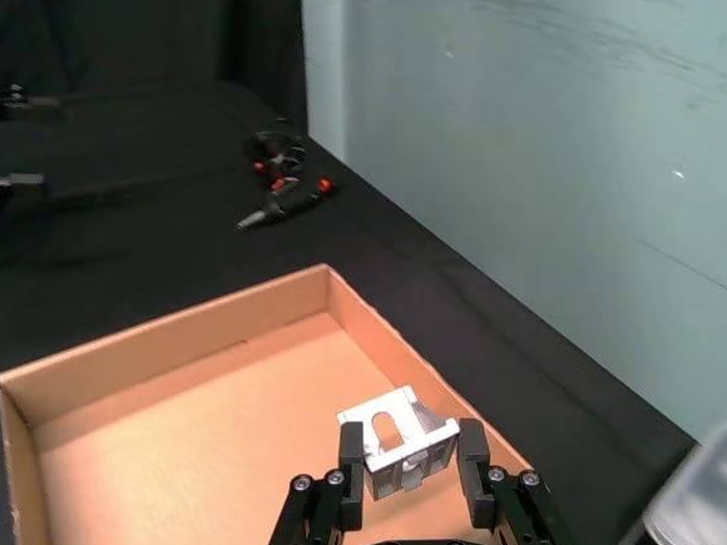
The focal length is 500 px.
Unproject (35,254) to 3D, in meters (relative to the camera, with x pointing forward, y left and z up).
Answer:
(0.410, 0.271, 0.014)

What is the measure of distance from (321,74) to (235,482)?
0.996 m

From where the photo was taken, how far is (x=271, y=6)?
90.6 centimetres

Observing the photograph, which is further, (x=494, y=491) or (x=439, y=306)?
(x=439, y=306)

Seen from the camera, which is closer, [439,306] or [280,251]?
[439,306]

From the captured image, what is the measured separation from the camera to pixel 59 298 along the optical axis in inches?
14.55

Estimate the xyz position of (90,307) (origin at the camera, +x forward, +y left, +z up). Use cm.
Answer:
(36.3, 19.9, -2.6)

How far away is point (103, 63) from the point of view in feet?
2.646

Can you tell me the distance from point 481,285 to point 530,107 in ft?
1.206

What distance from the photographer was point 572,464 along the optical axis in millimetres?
280

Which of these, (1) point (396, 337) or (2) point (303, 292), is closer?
(1) point (396, 337)

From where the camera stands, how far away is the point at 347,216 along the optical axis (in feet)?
1.599

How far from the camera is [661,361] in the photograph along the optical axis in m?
0.592

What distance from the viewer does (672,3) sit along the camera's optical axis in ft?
1.565

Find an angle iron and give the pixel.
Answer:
(399, 440)

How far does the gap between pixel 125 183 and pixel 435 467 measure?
0.470m

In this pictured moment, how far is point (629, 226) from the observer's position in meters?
0.579

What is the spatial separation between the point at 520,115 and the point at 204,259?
484 mm
